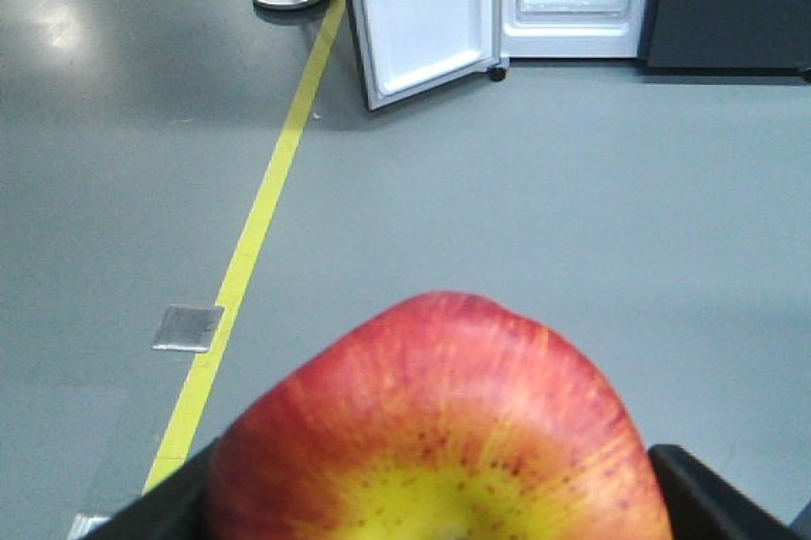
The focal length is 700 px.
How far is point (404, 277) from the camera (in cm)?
147.6
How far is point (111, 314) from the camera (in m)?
1.458
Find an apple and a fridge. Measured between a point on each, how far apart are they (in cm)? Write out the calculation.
Apple: at (435, 508), depth: about 9.8 cm
Fridge: at (416, 45), depth: about 170.4 cm
Difference in the image plane: about 69.4 cm
Depth difference = 170.4 - 9.8 = 160.6 cm
Distance = sqrt(difference in the image plane^2 + depth difference^2) = sqrt(69.4^2 + 160.6^2) = 175.0 cm
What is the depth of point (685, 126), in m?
1.732
